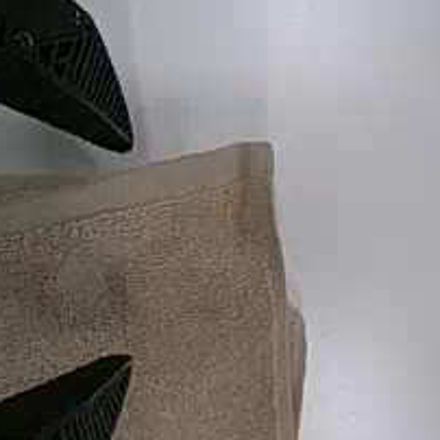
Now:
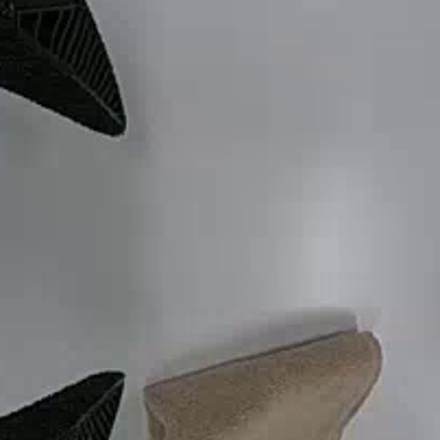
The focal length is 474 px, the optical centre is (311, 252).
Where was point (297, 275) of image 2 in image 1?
out of view
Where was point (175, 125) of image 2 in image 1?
out of view
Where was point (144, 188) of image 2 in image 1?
out of view
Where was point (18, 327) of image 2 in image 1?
out of view
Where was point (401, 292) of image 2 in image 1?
out of view
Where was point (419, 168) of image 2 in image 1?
out of view
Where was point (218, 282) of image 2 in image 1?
out of view
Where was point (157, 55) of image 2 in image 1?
out of view
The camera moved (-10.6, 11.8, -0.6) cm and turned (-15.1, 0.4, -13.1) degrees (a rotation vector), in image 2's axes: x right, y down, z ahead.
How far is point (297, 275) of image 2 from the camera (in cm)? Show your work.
In image 1: out of view, so can't triangulate
Depth by eye: about 31.7 cm
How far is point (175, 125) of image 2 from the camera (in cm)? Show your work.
In image 1: out of view, so can't triangulate
Depth by eye: about 22.5 cm
